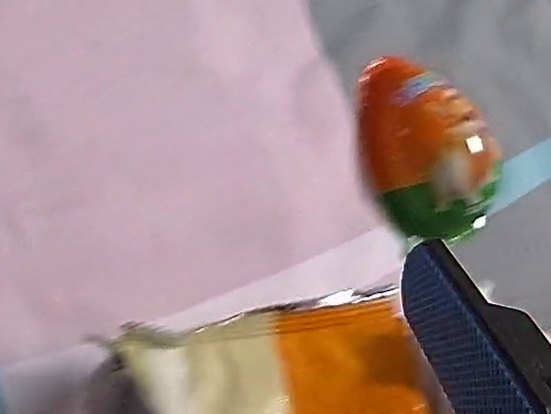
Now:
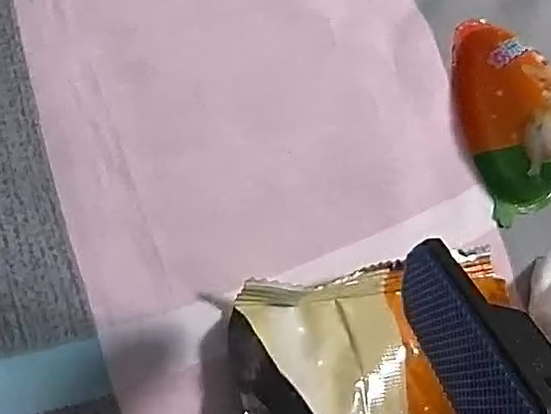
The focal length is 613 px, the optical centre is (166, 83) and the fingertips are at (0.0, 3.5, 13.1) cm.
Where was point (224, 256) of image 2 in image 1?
[110, 303]
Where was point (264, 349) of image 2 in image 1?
[143, 387]
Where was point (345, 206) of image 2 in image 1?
[235, 252]
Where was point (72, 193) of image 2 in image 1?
out of view
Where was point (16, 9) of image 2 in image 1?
out of view
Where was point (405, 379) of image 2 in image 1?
out of view
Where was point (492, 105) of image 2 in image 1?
[397, 144]
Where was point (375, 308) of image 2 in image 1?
[259, 349]
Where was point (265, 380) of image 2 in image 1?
out of view
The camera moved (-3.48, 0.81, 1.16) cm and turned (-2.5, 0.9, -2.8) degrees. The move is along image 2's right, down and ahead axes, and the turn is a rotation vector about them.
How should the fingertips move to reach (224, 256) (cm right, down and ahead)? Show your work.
Same point in image 1: (110, 303)
Lens distortion: small
With the camera's turn undone = (110, 303) rotated by (2.5, -0.9, 2.8) degrees = (91, 270)
Disparity in x = 91 − 224 = -133 px
Pixels from centre = 91 − 166 = -75 px
Depth = (focal length × move right − pixels from centre × move ahead) ÷ disparity = (613 × (-3.48) − (-75) × 1.16) ÷ (-133) = (-2133.24 − (-87)) ÷ (-133) = -2046.24 ÷ (-133) = 15.4 cm
Right of the camera ≈ 1.5 cm
Down from the camera ≈ 4.5 cm
Offset = (right, down, depth) − fingertips = (1.5, 4.5, 15.4) − (0.0, 3.5, 13.1) = (1.5, 1.0, 2.3) cm
If I closed now, would that point be between the fingertips? no
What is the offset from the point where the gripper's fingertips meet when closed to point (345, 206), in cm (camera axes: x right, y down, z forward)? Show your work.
Same point in image 1: (235, 252)
Lens distortion: small
With the camera's turn undone = (235, 252) rotated by (2.5, -0.9, 2.8) degrees = (217, 226)
Disparity in x = 217 − 345 = -128 px
Pixels from centre = 217 − 166 = 51 px
Depth = (focal length × move right − pixels from centre × move ahead) ÷ disparity = (613 × (-3.48) − 51 × 1.16) ÷ (-128) = (-2133.24 − 59.16) ÷ (-128) = -2192.4 ÷ (-128) = 17.1 cm
Right of the camera ≈ 5.2 cm
Down from the camera ≈ 3.6 cm
Offset = (right, down, depth) − fingertips = (5.2, 3.6, 17.1) − (0.0, 3.5, 13.1) = (5.2, 0.1, 4.0) cm
If I closed now, would that point be between the fingertips? no
